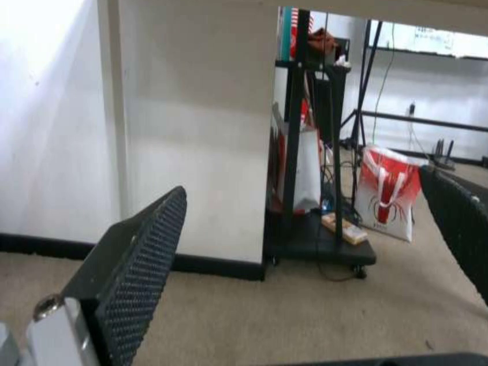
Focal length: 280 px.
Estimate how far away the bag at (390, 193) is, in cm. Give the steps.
Real size: about 25.0 cm
Edges: (359, 187), (414, 198)
Apparent size = sqrt((414 - 359)^2 + (198 - 187)^2) = 56 px
Distance from the camera = focal length * real size / apparent size = 280 * 25.0 / 56 = 125.0 cm
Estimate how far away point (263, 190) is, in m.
0.901
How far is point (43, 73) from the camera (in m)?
0.824
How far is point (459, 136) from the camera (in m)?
2.949
